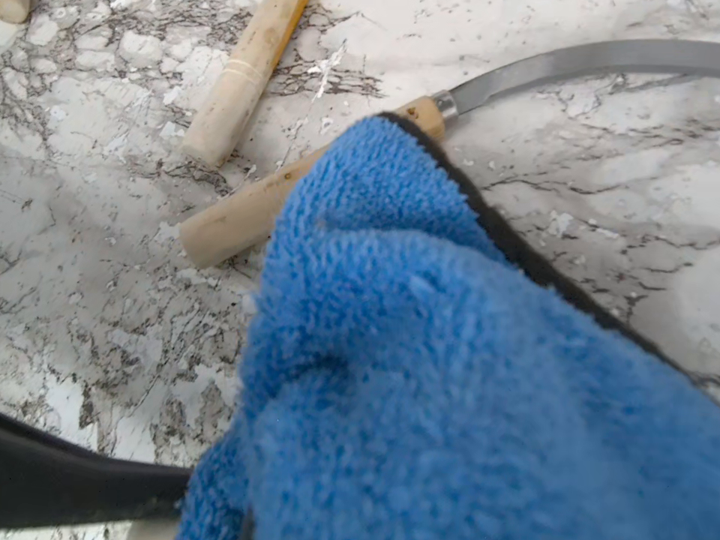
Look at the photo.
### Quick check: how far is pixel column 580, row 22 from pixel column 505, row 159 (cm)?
Just about 7.7 centimetres.

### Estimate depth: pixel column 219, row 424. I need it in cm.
21.1 centimetres from the camera.

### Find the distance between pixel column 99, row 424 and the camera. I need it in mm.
Roughly 220 millimetres.

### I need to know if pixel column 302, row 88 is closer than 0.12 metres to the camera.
no

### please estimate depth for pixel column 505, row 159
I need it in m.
The depth is 0.229 metres.

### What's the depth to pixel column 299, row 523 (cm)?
About 6.5 centimetres.

